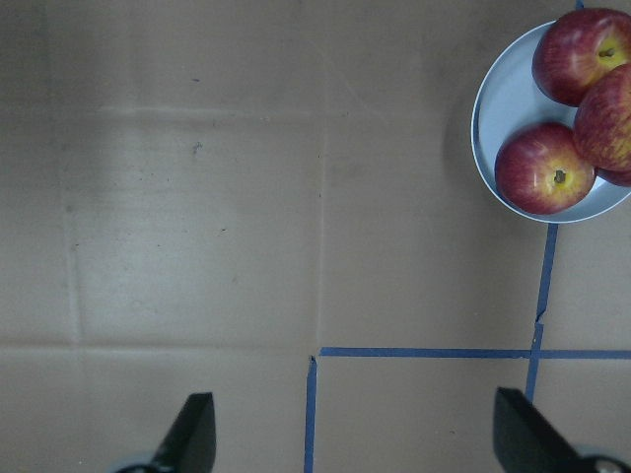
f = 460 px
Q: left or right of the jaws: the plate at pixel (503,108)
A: right
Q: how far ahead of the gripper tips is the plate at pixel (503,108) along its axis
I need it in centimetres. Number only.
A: 28.1
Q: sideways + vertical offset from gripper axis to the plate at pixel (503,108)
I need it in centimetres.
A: right 16.1 / up 15.3
